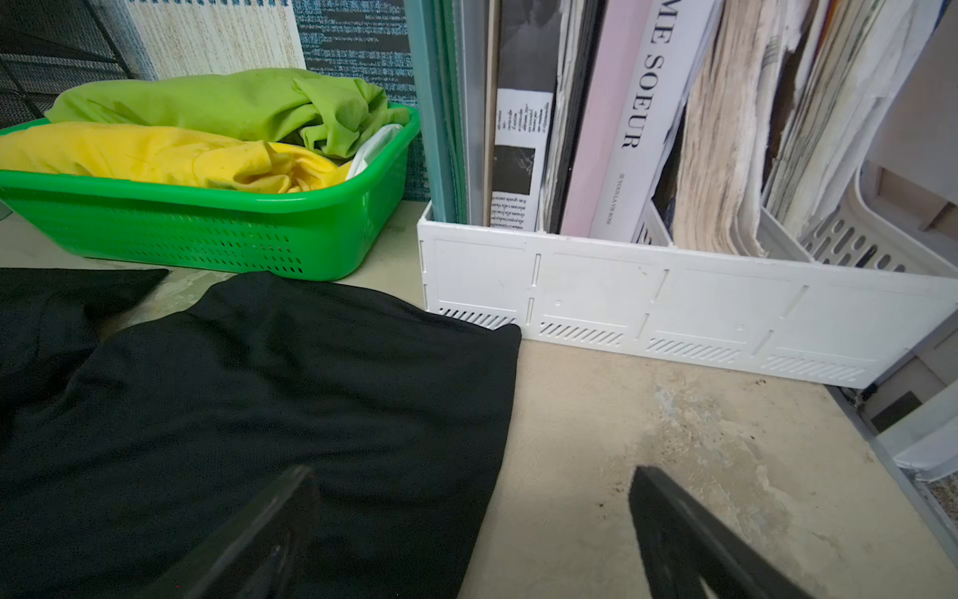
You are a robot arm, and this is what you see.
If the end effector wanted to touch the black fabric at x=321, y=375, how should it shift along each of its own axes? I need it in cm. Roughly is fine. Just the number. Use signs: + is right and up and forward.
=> (-11, -7, 13)
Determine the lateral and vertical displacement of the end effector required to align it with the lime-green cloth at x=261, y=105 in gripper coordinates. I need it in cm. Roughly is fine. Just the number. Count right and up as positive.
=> (-19, 10)
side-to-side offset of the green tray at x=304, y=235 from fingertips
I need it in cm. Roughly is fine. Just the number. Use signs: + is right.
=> -14
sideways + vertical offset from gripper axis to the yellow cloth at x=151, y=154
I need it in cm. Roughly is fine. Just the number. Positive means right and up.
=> (-25, 6)
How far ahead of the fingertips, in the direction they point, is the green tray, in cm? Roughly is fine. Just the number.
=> 20
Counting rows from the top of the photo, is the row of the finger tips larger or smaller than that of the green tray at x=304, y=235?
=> larger
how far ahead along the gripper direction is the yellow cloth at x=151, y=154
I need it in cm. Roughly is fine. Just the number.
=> 21
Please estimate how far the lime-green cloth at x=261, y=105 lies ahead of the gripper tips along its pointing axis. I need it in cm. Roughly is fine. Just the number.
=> 28
